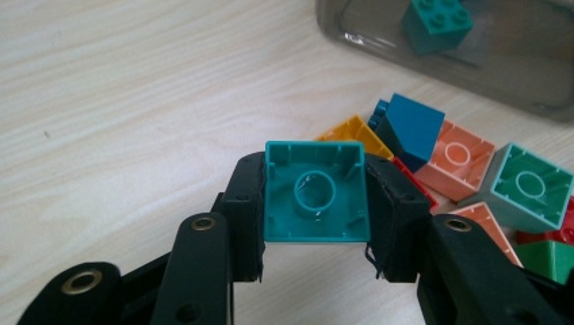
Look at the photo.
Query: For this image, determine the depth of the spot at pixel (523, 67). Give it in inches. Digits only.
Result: 8.1
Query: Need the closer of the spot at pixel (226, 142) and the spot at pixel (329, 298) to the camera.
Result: spot at pixel (329, 298)
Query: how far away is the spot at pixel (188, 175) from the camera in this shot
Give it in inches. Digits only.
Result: 6.8
